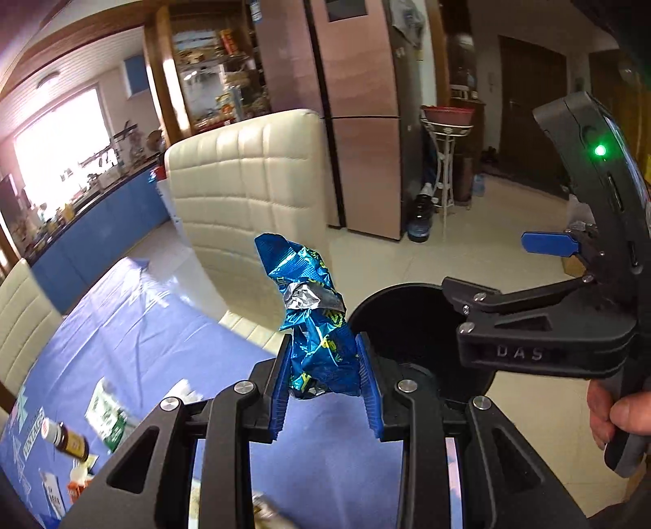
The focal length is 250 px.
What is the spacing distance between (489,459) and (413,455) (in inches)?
0.83

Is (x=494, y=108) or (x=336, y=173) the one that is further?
(x=494, y=108)

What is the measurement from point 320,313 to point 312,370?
0.025m

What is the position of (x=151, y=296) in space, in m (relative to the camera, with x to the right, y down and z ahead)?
(-0.293, 0.033, 0.348)

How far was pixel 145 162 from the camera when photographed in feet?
7.843

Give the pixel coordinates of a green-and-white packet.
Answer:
(108, 415)

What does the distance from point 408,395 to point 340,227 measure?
5.770 feet

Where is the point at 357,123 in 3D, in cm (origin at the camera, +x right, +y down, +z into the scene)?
(16.9, -81.6, 114.8)

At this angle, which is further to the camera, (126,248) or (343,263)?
(126,248)

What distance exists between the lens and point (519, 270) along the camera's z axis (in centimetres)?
121.9

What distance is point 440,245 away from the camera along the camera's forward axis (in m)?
1.489

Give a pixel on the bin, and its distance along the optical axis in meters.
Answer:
(411,326), 0.437 meters

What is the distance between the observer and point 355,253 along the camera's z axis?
1.546 meters

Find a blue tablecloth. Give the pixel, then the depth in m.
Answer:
(163,346), 0.268 m

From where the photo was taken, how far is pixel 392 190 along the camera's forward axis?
4.371ft

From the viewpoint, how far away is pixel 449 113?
40.59 inches

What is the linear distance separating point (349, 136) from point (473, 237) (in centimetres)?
106.3

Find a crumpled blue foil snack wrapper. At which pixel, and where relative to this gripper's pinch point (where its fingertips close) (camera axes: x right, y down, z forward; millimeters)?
(313, 318), offset (-5, -17, -24)

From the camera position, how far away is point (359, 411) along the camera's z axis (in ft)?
0.630

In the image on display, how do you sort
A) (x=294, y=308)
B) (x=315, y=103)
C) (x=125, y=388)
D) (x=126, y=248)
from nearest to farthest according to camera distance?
(x=294, y=308) < (x=125, y=388) < (x=315, y=103) < (x=126, y=248)

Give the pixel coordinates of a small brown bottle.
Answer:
[67,440]

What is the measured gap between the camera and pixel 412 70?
1059mm
